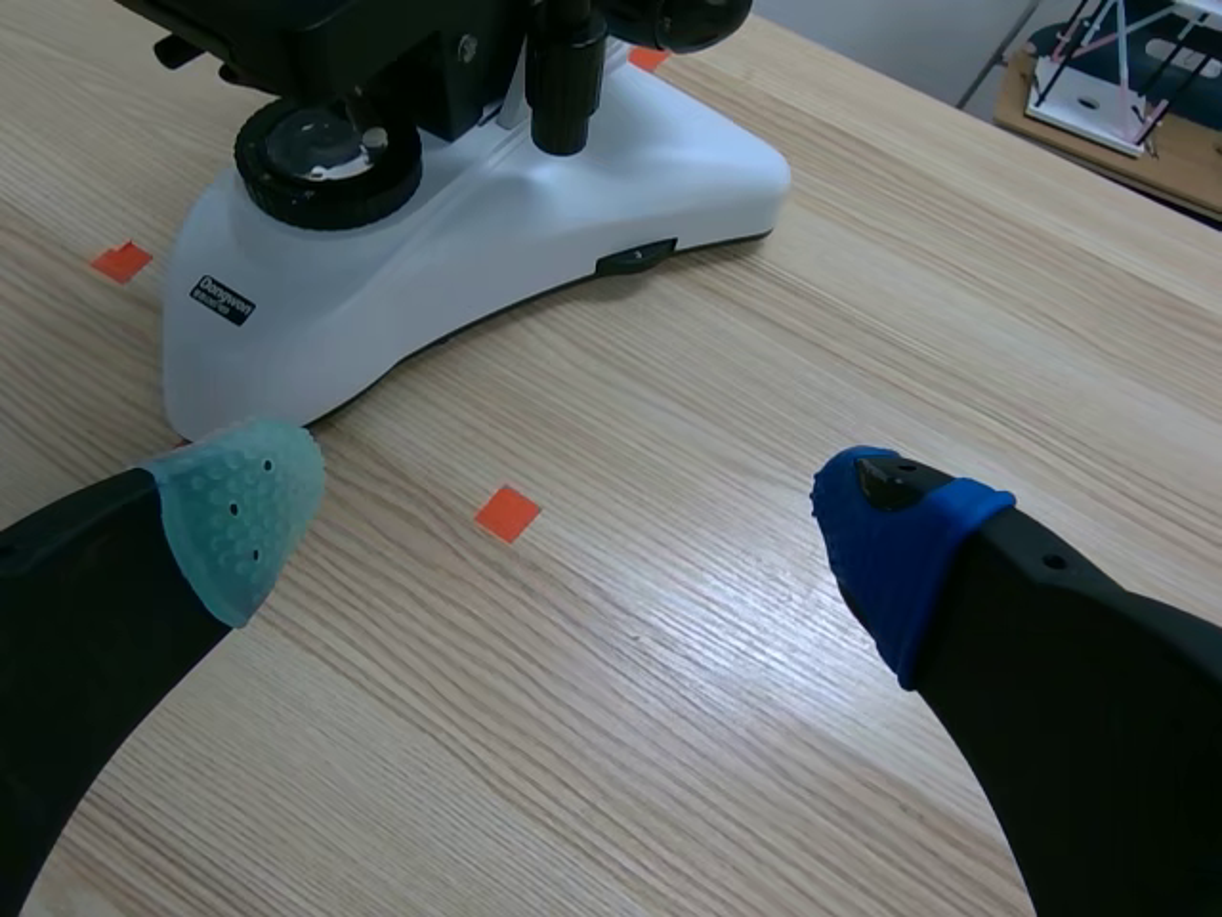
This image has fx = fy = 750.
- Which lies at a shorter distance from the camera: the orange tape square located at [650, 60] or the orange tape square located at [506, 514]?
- When the orange tape square located at [650, 60] and the orange tape square located at [506, 514] are compared by distance to the camera, the closer is the orange tape square located at [506, 514].
